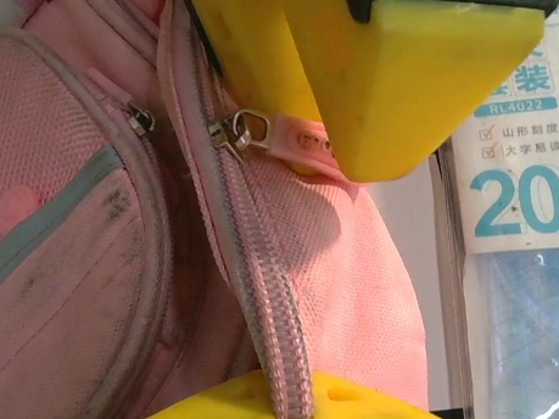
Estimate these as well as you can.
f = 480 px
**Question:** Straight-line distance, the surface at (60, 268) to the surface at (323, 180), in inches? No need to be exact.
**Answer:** 3 in.

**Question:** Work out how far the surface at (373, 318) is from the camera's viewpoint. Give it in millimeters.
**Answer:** 111 mm.

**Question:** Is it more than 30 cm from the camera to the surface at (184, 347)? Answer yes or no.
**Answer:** No.

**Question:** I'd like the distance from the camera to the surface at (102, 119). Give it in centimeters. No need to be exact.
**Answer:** 14 cm.

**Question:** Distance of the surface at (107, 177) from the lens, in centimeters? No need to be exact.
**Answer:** 13 cm.

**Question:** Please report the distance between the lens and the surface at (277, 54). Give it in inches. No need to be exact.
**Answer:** 4 in.

